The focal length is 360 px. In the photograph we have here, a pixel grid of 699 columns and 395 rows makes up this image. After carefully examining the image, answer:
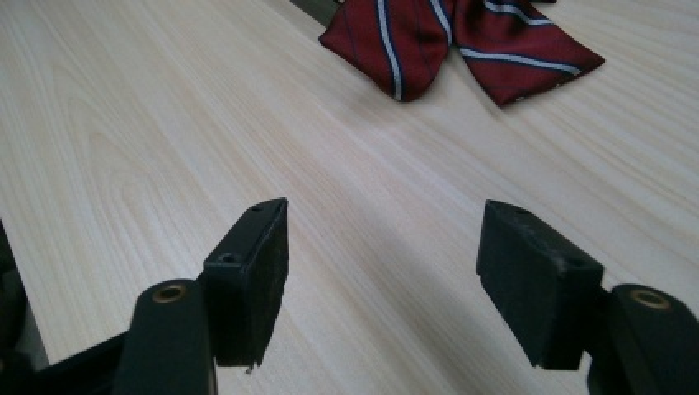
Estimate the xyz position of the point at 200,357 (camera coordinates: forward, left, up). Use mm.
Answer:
(52, 22, -24)

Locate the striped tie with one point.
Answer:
(460,32)

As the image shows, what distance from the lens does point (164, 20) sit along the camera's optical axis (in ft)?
0.865

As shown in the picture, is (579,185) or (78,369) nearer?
(78,369)

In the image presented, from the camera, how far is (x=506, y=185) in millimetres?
174

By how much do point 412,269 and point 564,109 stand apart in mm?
116

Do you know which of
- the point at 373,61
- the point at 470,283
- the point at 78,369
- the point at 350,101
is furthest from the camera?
the point at 350,101

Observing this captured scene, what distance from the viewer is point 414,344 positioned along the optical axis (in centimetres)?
15.3

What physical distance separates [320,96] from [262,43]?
64 mm

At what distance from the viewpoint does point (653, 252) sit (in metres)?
0.152

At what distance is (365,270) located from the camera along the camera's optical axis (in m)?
0.169

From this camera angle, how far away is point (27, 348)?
0.241 meters

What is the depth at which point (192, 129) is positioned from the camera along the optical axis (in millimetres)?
219

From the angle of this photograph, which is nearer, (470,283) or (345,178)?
(470,283)

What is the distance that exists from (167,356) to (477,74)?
0.634 feet

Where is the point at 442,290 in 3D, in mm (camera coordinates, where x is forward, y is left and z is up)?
(160, -42, -42)

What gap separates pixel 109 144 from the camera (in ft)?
0.738

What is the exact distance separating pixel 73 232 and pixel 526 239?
0.233 m
